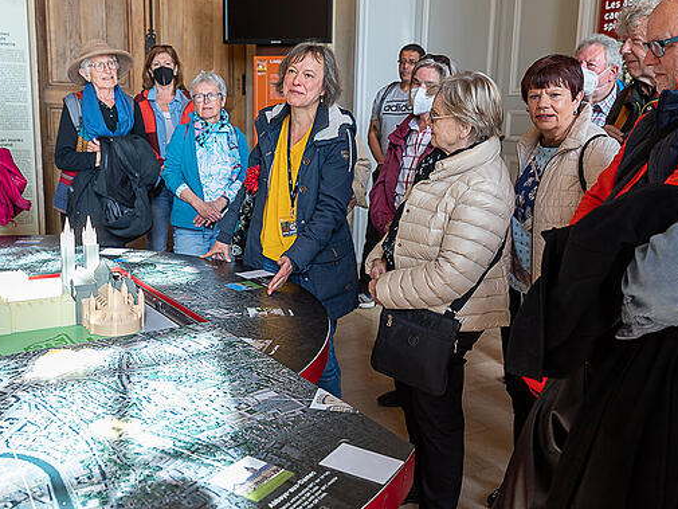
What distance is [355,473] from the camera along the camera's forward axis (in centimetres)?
95

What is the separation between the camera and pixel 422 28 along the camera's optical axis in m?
5.27

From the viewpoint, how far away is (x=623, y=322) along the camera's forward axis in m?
1.03

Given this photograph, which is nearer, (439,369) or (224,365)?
(224,365)

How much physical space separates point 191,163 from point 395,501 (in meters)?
2.44

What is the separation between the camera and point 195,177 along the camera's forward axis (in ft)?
10.3

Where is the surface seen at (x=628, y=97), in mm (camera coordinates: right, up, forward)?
(1121, 609, 2563)

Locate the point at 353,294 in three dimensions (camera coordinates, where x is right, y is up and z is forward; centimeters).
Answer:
(5, -14, 239)

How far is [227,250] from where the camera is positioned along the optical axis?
8.04 feet

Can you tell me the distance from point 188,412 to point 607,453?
2.17 feet

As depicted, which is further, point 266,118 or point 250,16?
point 250,16

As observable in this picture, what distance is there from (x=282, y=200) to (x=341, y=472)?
4.78 ft

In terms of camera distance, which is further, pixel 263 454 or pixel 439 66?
pixel 439 66

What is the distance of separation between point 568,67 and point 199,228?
180 centimetres

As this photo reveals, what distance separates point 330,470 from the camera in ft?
3.11

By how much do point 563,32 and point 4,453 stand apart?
12.9ft

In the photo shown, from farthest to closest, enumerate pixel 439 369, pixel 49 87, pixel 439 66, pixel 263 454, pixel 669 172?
pixel 49 87 → pixel 439 66 → pixel 439 369 → pixel 669 172 → pixel 263 454

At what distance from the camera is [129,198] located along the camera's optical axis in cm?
302

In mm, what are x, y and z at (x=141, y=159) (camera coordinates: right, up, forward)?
(-921, 445, 3043)

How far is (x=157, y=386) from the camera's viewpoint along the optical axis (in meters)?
1.18

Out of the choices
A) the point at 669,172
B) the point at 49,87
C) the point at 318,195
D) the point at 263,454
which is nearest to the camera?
the point at 263,454

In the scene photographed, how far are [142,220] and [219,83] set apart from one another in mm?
787

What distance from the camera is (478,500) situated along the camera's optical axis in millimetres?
2314
